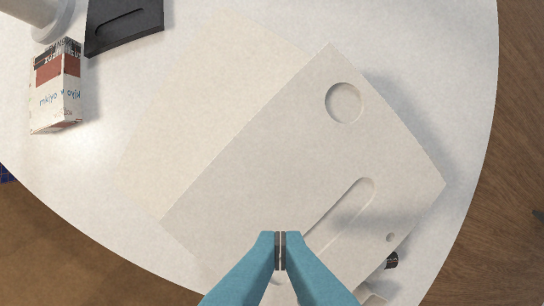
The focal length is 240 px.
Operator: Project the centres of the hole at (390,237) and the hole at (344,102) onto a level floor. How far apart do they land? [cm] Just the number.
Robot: 11.6
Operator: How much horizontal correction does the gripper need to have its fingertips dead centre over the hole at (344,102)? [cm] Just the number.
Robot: 9.9
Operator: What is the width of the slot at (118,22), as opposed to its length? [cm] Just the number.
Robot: 1.7
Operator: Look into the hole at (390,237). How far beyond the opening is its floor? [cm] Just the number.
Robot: 0.6
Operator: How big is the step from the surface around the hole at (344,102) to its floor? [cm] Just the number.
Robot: 0.4
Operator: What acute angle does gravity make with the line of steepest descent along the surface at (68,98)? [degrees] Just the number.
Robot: 1
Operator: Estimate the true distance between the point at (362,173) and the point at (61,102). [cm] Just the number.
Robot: 31.5
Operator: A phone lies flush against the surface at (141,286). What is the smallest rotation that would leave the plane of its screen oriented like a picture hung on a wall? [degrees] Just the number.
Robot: 0
